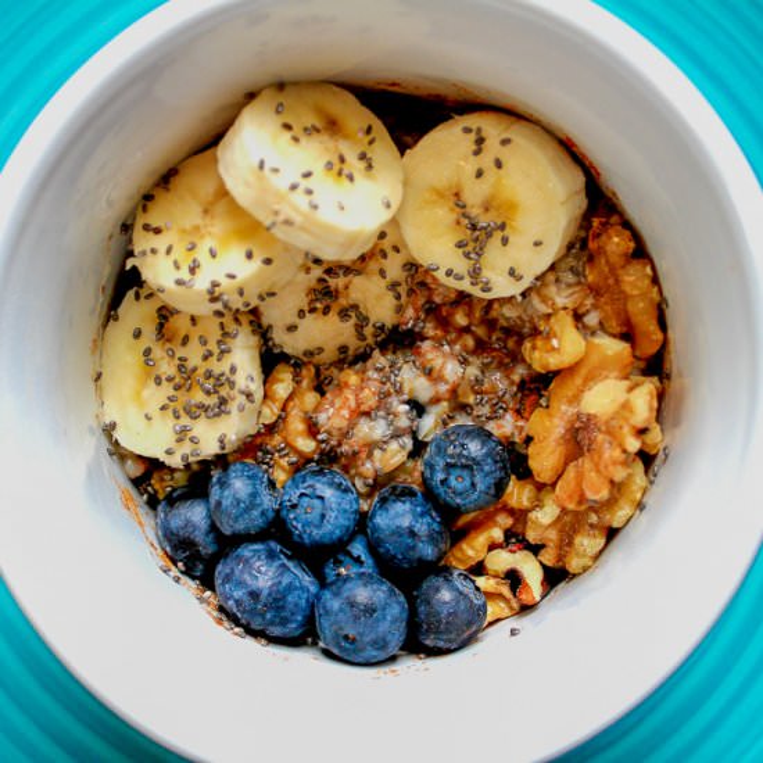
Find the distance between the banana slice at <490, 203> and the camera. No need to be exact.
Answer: 28 cm
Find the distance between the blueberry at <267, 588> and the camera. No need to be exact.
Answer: 28 cm
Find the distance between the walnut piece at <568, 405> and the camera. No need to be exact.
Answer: 28 cm
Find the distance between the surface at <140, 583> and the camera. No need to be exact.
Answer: 27 cm
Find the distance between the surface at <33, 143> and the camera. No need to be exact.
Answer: 25 cm
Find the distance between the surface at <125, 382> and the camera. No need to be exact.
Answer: 29 cm
